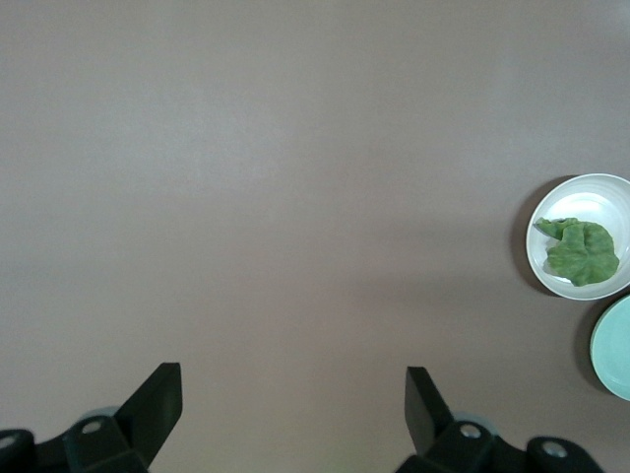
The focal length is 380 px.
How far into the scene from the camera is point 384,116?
1.926 feet

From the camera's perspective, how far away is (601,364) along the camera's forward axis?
627mm

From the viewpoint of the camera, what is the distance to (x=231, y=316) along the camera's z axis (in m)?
0.64

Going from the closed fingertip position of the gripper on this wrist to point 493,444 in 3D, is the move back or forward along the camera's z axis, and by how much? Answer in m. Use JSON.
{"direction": "back", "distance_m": 0.064}

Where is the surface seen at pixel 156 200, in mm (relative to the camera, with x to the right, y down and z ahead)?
(-261, -65, 612)

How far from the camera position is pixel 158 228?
61.9 cm

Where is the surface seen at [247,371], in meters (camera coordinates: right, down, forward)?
(-0.121, 0.224, 0.655)

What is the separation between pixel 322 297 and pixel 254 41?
411mm

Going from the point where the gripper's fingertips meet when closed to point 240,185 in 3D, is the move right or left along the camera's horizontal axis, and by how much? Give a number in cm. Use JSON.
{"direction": "left", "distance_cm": 11.3}

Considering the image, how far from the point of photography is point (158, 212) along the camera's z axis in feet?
2.02

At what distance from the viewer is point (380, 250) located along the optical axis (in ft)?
2.03

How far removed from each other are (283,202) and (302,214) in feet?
0.12

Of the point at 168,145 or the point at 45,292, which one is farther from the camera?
the point at 45,292

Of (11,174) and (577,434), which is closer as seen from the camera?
(11,174)

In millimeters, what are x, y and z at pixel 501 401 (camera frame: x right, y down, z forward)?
(318, 279, 656)

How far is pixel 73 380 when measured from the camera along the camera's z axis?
0.66 m

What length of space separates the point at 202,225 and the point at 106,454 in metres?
0.55

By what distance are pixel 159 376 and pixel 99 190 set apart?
57.5cm

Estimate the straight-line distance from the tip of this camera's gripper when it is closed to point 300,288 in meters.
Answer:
0.47

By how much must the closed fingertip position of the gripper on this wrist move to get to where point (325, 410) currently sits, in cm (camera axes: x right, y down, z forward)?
(2.3, 23.3, 49.9)

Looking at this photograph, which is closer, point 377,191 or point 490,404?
point 377,191

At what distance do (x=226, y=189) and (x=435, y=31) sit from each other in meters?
0.40

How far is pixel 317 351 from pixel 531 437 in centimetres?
40.8

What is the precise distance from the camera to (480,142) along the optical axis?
59.1 centimetres

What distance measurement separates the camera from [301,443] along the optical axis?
26.51 inches
